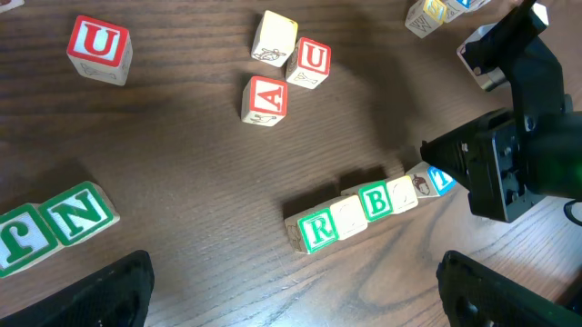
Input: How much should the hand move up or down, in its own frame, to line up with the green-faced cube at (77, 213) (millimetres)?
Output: down 31 millimetres
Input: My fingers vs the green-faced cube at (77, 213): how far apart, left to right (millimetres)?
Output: left 127 millimetres
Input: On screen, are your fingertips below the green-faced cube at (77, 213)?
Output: yes
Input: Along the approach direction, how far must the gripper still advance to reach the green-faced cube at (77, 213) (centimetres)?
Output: 7.1 centimetres
